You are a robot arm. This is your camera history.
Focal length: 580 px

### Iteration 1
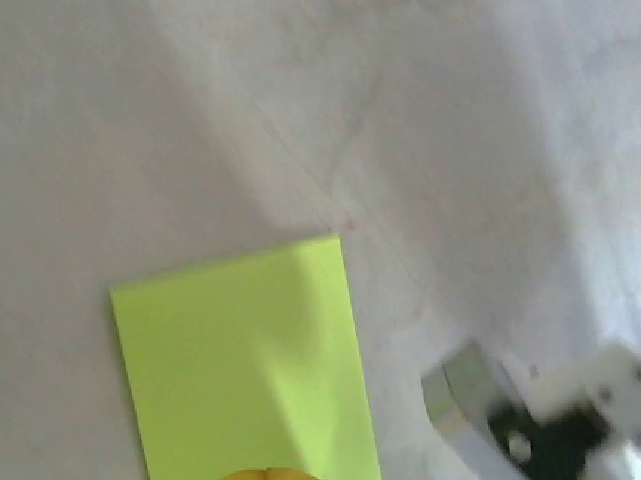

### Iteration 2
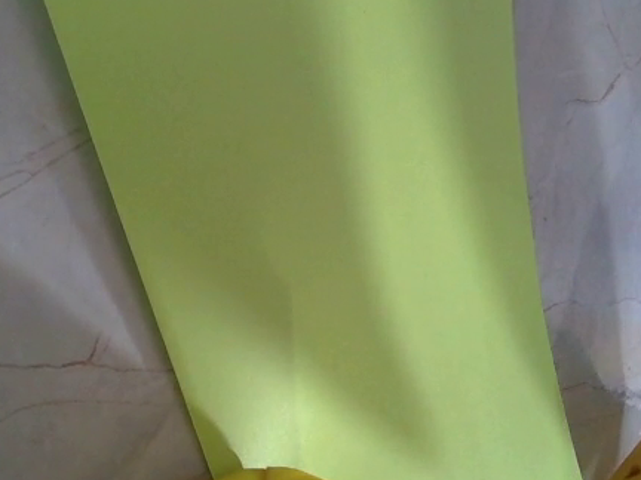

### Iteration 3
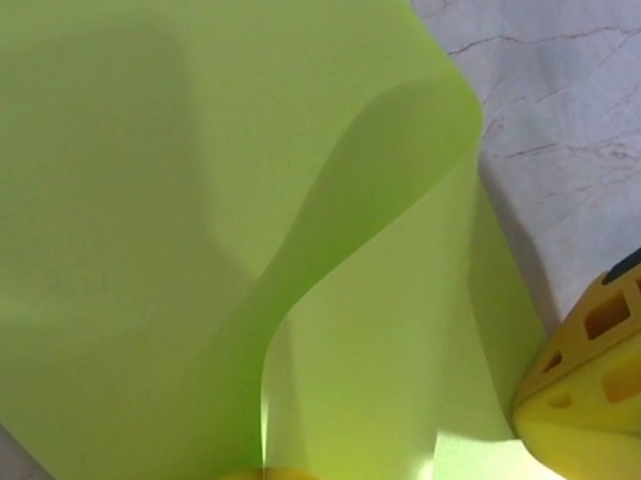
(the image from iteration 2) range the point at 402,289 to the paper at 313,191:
0.029 m.
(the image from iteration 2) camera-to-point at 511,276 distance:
0.137 m.
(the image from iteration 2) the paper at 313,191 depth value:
0.095 m.
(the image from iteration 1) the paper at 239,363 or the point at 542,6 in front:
The paper at 239,363.
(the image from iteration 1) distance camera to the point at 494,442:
0.154 m.
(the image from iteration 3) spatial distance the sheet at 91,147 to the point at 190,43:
0.022 m.
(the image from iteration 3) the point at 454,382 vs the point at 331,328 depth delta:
0.021 m.
